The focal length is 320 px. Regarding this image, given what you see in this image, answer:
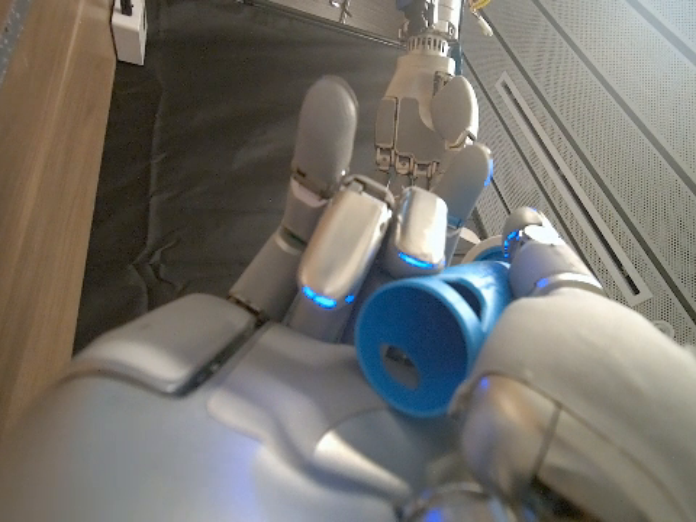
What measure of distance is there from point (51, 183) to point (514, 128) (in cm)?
137.5

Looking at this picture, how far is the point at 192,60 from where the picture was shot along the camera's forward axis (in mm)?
747

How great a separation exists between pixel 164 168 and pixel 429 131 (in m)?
0.486

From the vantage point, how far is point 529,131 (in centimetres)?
119.8

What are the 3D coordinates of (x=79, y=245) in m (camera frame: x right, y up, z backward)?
(-0.361, 0.018, -0.456)

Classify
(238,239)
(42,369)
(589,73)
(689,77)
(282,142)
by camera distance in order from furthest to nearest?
(589,73) > (689,77) > (282,142) > (238,239) > (42,369)

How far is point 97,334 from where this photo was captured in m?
0.435

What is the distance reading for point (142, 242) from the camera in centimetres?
51.1

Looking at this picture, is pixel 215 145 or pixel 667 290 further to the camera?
pixel 667 290

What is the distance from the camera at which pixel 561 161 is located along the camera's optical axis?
3.656ft

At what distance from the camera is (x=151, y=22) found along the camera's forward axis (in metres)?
0.758

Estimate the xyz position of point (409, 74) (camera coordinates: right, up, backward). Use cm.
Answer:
(6.2, 16.9, -31.6)

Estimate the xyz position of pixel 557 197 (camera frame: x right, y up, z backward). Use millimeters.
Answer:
(756, 209, -1118)

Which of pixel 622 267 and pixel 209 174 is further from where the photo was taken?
pixel 622 267

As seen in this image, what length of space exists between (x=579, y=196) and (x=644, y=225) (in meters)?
0.203

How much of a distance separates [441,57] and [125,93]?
619 millimetres

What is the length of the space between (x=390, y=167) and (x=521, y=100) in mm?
1189

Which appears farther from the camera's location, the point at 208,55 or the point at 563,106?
the point at 563,106

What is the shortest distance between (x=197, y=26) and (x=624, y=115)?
1251 millimetres

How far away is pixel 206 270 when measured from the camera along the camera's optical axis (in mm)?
523

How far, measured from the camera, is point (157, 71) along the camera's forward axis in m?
0.693

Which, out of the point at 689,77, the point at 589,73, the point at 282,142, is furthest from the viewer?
the point at 589,73

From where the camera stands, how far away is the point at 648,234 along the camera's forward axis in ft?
3.061
